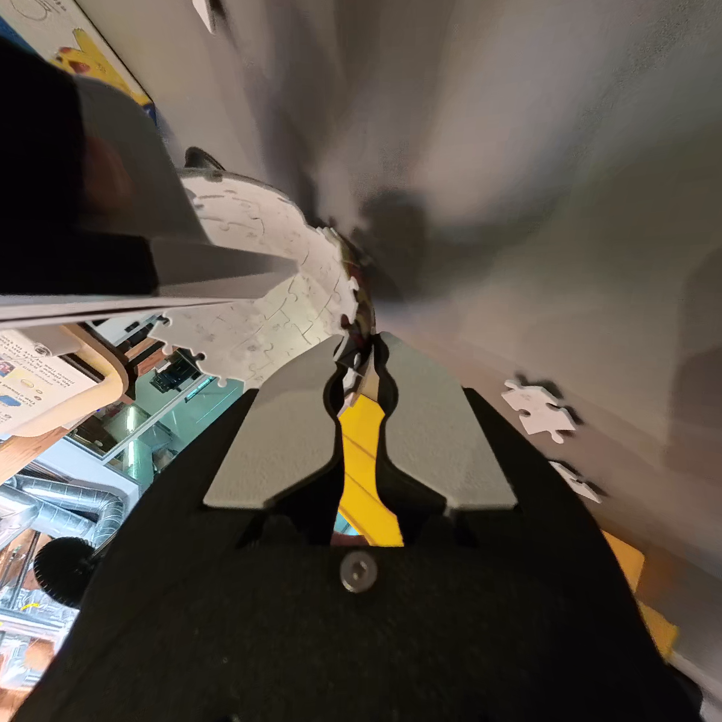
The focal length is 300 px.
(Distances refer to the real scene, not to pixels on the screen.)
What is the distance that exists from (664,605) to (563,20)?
0.31 m

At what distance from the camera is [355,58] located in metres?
0.09

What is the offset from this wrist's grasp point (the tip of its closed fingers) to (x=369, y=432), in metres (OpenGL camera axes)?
(0.008, -0.080, -0.154)

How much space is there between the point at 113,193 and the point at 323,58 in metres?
0.08

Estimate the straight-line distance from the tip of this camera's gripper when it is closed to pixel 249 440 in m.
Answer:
0.08

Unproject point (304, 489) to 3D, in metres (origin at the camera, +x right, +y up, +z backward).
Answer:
(-0.012, -0.028, -0.066)

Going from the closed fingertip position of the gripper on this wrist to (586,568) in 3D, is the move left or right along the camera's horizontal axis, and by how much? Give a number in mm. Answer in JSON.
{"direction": "right", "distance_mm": 39}

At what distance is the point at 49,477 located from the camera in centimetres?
306.5

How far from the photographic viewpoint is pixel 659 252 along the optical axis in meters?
0.07

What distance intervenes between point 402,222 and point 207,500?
0.11 metres

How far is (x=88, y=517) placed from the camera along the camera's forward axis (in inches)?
120.84

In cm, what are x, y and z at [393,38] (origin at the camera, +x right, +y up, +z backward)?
(0.8, 8.3, -7.8)

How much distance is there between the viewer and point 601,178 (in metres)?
0.07

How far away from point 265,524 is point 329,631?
0.90 inches

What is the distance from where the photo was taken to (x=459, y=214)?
3.97 inches

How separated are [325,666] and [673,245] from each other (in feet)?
0.34

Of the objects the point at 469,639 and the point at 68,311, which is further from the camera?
the point at 68,311

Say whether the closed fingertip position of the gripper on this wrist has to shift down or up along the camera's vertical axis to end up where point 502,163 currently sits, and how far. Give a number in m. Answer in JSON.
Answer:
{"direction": "up", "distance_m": 0.043}

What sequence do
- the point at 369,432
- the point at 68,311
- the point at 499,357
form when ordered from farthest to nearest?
1. the point at 369,432
2. the point at 499,357
3. the point at 68,311

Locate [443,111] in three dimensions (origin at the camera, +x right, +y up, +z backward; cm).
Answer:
(2.2, 6.8, -8.2)

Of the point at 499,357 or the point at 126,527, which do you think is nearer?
the point at 126,527

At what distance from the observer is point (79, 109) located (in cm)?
6.3

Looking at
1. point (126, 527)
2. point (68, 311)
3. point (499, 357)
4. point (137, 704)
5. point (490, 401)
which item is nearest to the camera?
point (137, 704)

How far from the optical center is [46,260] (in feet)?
0.20

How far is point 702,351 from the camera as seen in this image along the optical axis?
80 millimetres

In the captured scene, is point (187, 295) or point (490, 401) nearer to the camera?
point (187, 295)

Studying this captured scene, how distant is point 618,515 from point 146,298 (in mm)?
231
